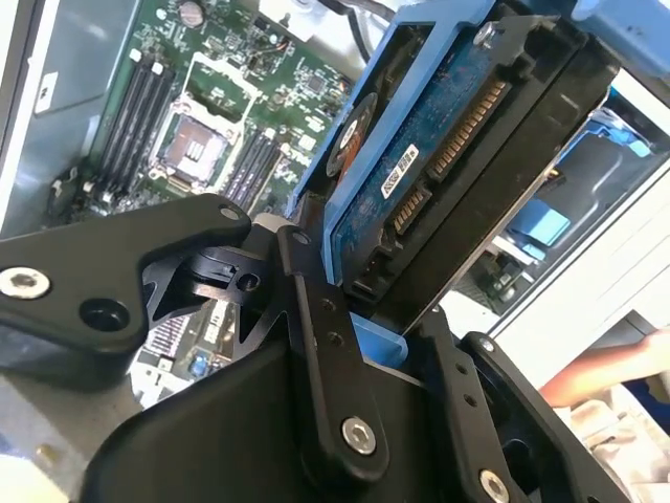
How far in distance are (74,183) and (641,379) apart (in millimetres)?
1229

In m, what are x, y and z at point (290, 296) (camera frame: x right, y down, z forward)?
(-0.010, 0.011, 0.095)

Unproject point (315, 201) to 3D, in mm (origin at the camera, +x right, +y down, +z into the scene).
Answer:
(-6, -17, 151)

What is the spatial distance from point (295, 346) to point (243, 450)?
0.078ft

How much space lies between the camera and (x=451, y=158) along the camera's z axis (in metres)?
0.096

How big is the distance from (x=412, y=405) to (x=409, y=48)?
12.1 cm

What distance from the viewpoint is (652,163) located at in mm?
307

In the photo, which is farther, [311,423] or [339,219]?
[339,219]

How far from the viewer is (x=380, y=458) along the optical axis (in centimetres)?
6.5

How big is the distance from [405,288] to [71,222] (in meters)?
0.491

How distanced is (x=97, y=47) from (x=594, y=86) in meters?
0.379

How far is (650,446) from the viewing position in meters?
0.854

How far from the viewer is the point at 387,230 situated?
0.107 meters

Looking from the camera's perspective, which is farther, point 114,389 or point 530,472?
point 530,472

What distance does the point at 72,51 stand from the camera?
0.979 feet

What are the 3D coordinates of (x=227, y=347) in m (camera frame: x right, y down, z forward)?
(-0.114, 0.106, 0.448)

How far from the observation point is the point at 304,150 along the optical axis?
0.439 m

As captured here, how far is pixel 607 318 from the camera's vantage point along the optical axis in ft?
1.983

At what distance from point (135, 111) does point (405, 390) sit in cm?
42.4

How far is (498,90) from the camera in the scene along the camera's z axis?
89 mm

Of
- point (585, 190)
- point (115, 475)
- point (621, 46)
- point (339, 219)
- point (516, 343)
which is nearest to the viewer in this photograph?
point (115, 475)

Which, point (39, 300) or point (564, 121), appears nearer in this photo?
point (39, 300)

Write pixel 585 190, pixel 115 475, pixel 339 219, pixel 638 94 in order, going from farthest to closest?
pixel 585 190 → pixel 638 94 → pixel 339 219 → pixel 115 475
